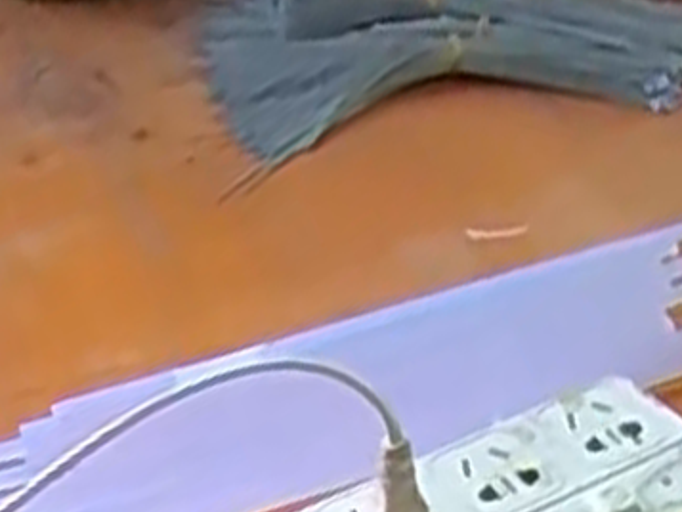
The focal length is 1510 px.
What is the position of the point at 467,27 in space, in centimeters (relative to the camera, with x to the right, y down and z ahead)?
(6.8, -12.4, 83.5)

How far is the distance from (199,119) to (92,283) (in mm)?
162

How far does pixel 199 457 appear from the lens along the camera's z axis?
518 millimetres

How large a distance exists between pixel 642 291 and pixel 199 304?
0.187 m

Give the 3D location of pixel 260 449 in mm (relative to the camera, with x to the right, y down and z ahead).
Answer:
(-28, 68, 527)

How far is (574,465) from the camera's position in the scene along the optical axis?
515mm

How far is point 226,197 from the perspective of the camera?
0.728m

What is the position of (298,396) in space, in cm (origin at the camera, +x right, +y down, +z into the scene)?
(-1.4, 4.8, 51.8)

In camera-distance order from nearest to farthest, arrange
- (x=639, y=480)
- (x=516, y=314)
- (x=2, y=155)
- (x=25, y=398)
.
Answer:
(x=639, y=480) < (x=25, y=398) < (x=516, y=314) < (x=2, y=155)

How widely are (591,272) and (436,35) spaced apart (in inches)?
8.75

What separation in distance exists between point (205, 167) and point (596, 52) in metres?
0.216

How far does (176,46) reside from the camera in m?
0.840

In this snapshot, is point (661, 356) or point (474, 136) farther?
point (474, 136)

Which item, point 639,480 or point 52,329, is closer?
point 639,480

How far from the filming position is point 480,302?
0.632 meters

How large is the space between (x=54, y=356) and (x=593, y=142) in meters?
0.306

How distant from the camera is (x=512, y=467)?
1.681 feet

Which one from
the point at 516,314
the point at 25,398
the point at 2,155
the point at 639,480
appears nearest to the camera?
the point at 639,480

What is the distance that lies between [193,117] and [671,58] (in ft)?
0.816

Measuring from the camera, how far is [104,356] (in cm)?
59.4

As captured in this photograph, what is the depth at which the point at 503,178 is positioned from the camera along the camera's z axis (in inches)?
28.80

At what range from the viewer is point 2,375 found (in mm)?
573

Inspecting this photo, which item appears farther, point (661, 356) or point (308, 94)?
point (308, 94)
